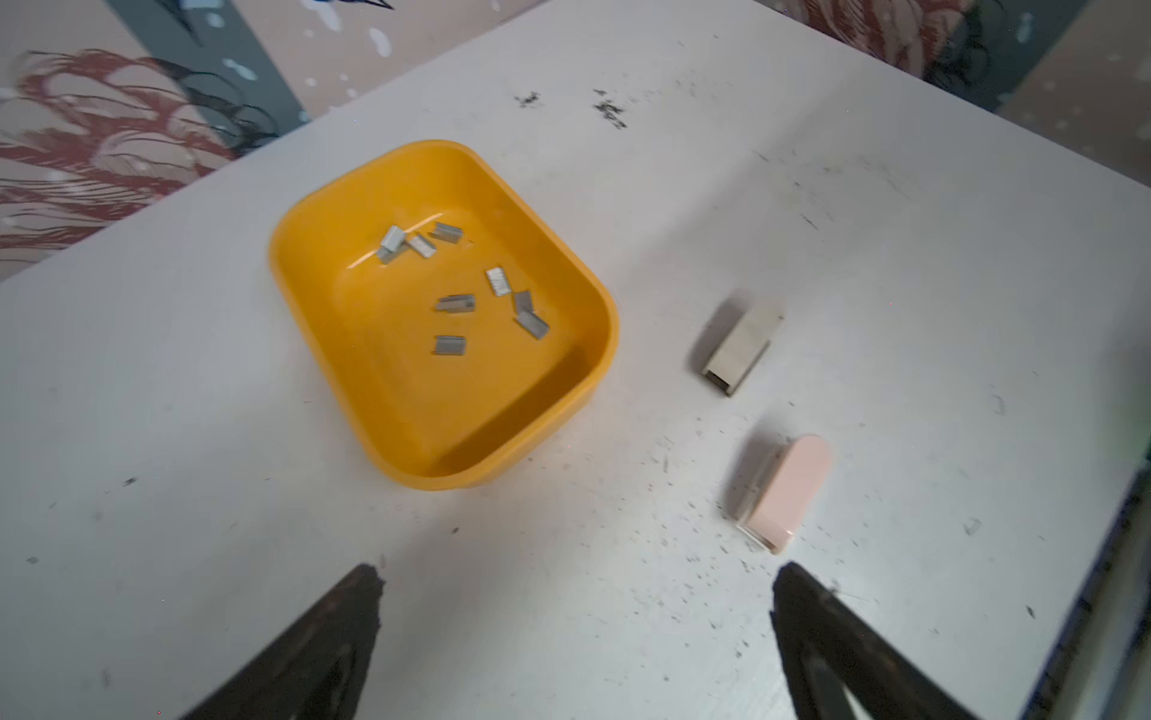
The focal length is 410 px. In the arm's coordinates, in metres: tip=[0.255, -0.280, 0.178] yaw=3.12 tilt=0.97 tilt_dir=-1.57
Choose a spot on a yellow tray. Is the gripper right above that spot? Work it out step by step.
Yellow tray: pixel (436, 480)
Spot straight below the gripper: (578, 589)
Gap right in the image ≈ -0.071 m
Gap up in the image ≈ 0.046 m
Image right, in the arm's axes = (cos(yaw), sin(yaw)) = (cos(3.12), sin(3.12)) = (-1.000, 0.022)
Image up, in the arm's axes = (-sin(yaw), cos(yaw)) = (-0.022, -1.000)
Move = gap right × image right + gap up × image up = -0.071 × (-1.000, 0.022) + 0.046 × (-0.022, -1.000) = (0.070, -0.048) m
New position = tip + move = (0.255, -0.280) + (0.070, -0.048) = (0.325, -0.328) m
Distance to move = √(0.070² + (-0.048)²) = 0.085 m
Lined up (within 0.02 m)? 0.085 ≥ 0.02, so no
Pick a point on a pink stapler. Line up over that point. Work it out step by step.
Pink stapler: pixel (787, 492)
Spot straight below the gripper: (578, 589)
Gap right in the image ≈ 0.120 m
Gap up in the image ≈ 0.044 m
Image right, in the arm's axes = (cos(yaw), sin(yaw)) = (cos(3.12), sin(3.12)) = (-1.000, 0.022)
Image up, in the arm's axes = (-sin(yaw), cos(yaw)) = (-0.022, -1.000)
Move = gap right × image right + gap up × image up = 0.120 × (-1.000, 0.022) + 0.044 × (-0.022, -1.000) = (-0.121, -0.041) m
New position = tip + move = (0.255, -0.280) + (-0.121, -0.041) = (0.134, -0.321) m
Distance to move = √((-0.121)² + (-0.041)²) = 0.128 m
Lined up to begin with (within 0.02 m)? 0.128 ≥ 0.02, so no
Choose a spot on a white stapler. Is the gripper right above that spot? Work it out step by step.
White stapler: pixel (741, 345)
Spot straight below the gripper: (578, 589)
Gap right in the image ≈ 0.112 m
Gap up in the image ≈ 0.132 m
Image right, in the arm's axes = (cos(yaw), sin(yaw)) = (cos(3.12), sin(3.12)) = (-1.000, 0.022)
Image up, in the arm's axes = (-sin(yaw), cos(yaw)) = (-0.022, -1.000)
Move = gap right × image right + gap up × image up = 0.112 × (-1.000, 0.022) + 0.132 × (-0.022, -1.000) = (-0.115, -0.130) m
New position = tip + move = (0.255, -0.280) + (-0.115, -0.130) = (0.140, -0.410) m
Distance to move = √((-0.115)² + (-0.130)²) = 0.174 m
Lined up (within 0.02 m)? 0.174 ≥ 0.02, so no
